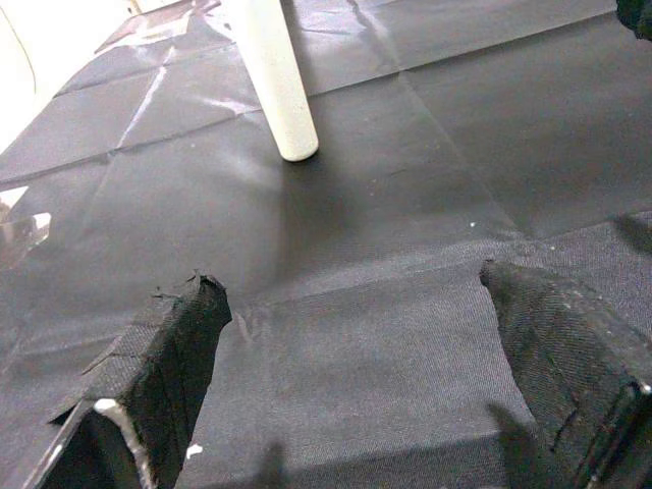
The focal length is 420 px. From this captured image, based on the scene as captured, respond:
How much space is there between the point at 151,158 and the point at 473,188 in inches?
9.43

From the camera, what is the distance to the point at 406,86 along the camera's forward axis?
31.2 centimetres

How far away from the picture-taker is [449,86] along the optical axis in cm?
29.8

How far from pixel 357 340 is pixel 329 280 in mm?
36

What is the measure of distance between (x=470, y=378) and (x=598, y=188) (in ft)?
0.386

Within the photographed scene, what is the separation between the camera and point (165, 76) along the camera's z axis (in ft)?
1.486

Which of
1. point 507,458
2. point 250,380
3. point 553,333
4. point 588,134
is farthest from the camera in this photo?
point 588,134

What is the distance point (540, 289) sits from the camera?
0.081m

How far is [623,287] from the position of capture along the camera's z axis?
0.500ft

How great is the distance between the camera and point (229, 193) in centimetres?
26.2

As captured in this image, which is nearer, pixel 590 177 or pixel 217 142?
pixel 590 177

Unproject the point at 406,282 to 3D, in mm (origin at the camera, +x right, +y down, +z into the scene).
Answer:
(34, 17, 182)

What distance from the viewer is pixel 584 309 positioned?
7.2 cm

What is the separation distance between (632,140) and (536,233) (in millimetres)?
86

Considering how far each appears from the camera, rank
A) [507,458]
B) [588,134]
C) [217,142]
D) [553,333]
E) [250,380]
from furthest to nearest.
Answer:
[217,142], [588,134], [250,380], [507,458], [553,333]

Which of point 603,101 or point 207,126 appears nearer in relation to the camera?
point 603,101

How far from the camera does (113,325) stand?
0.658 feet

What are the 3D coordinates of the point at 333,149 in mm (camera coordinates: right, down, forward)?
(3, -61, 270)

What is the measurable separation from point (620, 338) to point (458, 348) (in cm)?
8.9

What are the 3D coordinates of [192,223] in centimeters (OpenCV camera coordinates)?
(-8.1, -1.2, 24.9)

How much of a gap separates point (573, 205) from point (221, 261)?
0.172 meters

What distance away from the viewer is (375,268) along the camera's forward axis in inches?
7.55
